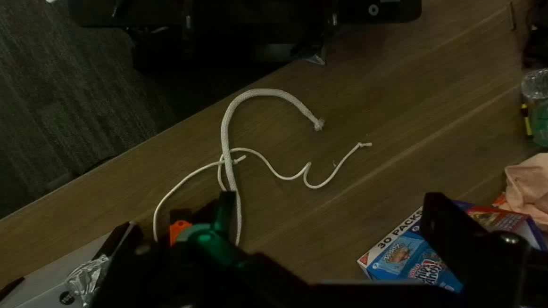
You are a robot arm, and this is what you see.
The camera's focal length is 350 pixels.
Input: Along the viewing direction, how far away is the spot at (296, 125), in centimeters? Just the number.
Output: 71
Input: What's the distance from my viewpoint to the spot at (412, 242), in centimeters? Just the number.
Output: 70
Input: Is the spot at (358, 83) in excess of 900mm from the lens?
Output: no
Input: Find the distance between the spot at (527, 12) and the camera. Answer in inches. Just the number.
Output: 32
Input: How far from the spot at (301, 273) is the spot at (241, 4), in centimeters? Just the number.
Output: 54
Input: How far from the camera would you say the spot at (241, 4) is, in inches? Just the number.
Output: 23
